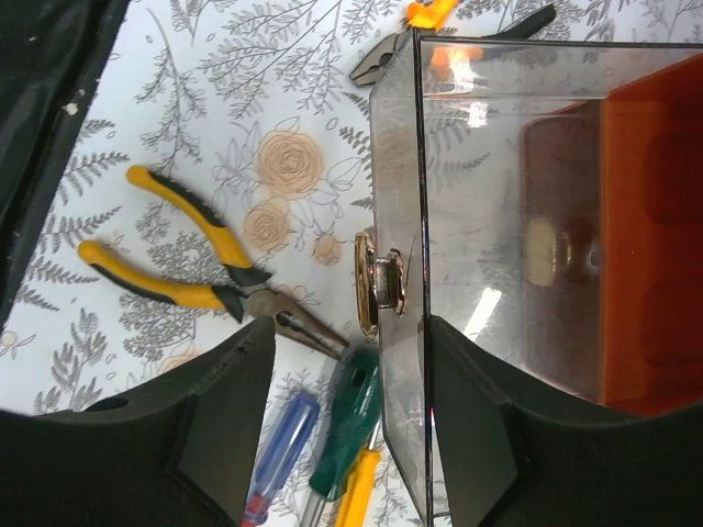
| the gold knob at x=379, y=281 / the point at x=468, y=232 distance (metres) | 0.139 |
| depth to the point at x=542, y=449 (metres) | 0.054 |
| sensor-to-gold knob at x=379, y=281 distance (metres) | 0.162 |
